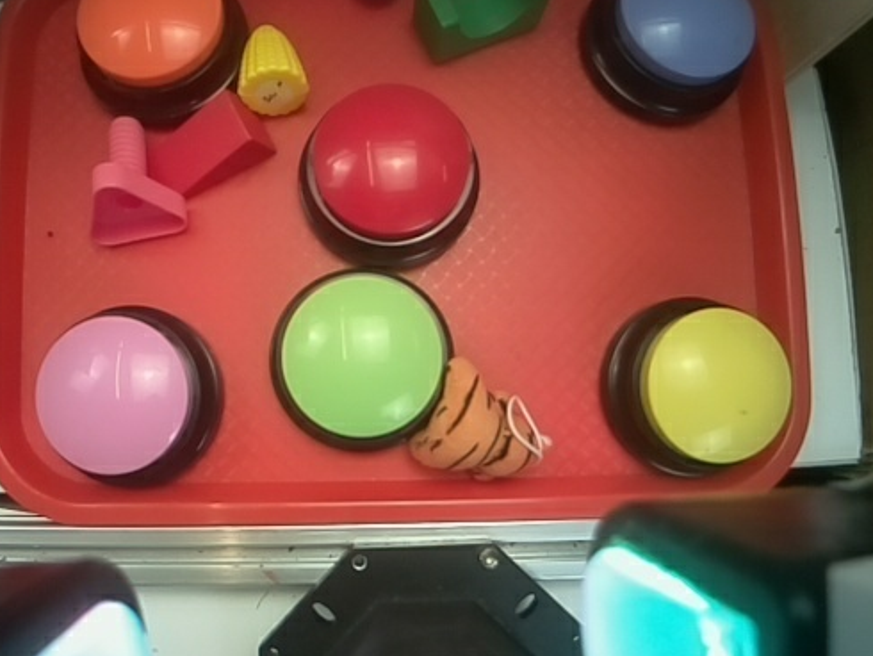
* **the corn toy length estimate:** 4 cm.
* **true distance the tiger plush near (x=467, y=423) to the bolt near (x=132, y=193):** 18 cm.
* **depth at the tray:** 29 cm.
